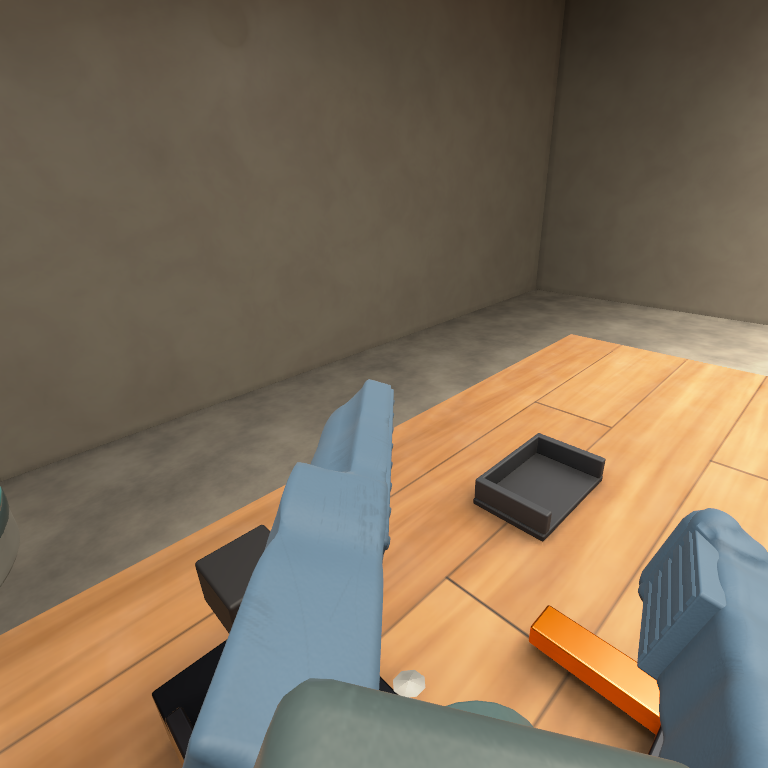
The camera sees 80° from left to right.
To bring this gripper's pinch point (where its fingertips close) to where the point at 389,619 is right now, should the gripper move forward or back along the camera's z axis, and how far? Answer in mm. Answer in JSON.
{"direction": "forward", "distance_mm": 232}

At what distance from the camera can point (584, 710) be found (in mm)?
312

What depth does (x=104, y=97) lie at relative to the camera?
179.6 centimetres

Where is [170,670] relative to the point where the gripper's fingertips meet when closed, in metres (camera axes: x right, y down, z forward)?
(-0.163, 0.206, 0.199)

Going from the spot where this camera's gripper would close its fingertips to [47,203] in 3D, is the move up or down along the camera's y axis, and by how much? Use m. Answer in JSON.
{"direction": "up", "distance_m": 0.718}

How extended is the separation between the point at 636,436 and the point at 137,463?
201.2cm

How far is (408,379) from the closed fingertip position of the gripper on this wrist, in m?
2.567

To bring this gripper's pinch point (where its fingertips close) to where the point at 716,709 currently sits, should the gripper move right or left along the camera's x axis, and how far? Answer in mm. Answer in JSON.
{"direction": "right", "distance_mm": 61}

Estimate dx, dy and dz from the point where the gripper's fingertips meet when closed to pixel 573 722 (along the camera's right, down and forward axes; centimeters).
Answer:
(12.8, 21.3, 15.6)

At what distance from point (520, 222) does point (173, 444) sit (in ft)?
11.233

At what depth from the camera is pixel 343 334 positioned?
300.4cm

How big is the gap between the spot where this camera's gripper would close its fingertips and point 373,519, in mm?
68

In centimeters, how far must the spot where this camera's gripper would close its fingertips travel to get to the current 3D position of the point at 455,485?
41.4

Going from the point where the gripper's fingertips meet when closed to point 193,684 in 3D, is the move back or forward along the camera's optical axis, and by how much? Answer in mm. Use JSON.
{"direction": "forward", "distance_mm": 139}

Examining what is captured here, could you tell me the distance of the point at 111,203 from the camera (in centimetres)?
191.0

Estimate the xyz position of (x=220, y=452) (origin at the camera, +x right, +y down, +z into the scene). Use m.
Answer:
(-0.743, 0.311, 2.061)

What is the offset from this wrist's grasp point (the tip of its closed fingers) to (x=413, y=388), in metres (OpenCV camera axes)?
(0.170, 0.011, 2.447)

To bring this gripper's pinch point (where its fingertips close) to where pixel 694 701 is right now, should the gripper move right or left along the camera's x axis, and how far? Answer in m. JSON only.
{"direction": "right", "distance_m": 0.064}

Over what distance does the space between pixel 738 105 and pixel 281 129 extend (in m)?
3.103

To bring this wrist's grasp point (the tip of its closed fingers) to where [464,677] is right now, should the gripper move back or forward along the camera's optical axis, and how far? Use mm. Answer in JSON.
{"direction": "forward", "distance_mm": 186}
